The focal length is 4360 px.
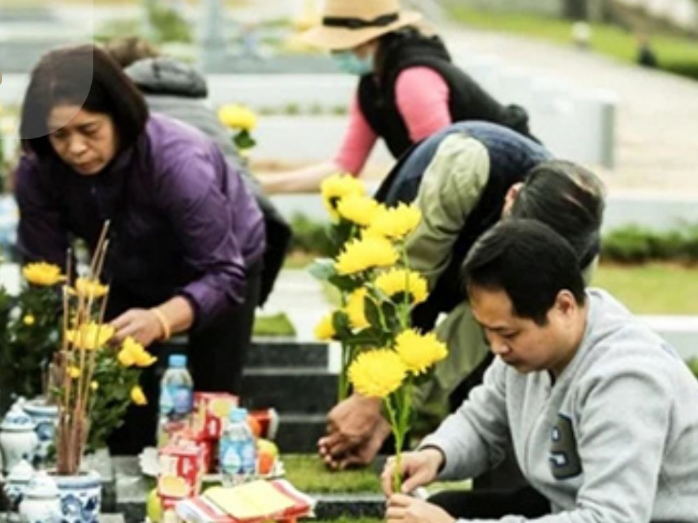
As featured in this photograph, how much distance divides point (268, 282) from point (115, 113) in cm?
240

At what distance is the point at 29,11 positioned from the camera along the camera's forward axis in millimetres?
52061

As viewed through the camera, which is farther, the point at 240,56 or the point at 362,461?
the point at 240,56

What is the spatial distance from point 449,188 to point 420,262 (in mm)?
217

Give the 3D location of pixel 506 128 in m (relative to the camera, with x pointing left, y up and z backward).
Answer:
(-0.38, 0.32, -10.51)

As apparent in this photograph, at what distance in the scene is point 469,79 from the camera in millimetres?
11944

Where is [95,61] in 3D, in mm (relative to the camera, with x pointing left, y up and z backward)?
(568, 450, -9782)

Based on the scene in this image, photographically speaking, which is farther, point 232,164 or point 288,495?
point 232,164

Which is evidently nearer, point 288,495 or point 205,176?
point 288,495

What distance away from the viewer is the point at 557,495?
8.19 m

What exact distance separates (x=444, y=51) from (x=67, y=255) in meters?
1.79

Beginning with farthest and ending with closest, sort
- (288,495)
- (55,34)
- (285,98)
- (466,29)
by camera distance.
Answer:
1. (466,29)
2. (55,34)
3. (285,98)
4. (288,495)

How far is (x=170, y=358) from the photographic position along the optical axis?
10.3 m

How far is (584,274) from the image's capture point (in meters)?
8.98

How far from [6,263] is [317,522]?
5971mm

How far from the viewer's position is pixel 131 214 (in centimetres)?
1048

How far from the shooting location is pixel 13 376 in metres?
10.6

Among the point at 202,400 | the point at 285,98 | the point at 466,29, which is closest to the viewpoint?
the point at 202,400

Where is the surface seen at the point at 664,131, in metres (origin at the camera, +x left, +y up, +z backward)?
(-2.72, 1.12, -37.52)

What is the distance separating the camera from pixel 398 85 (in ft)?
38.9

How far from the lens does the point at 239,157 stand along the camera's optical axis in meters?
12.2

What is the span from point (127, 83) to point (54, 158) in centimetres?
46

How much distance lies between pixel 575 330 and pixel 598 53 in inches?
2181
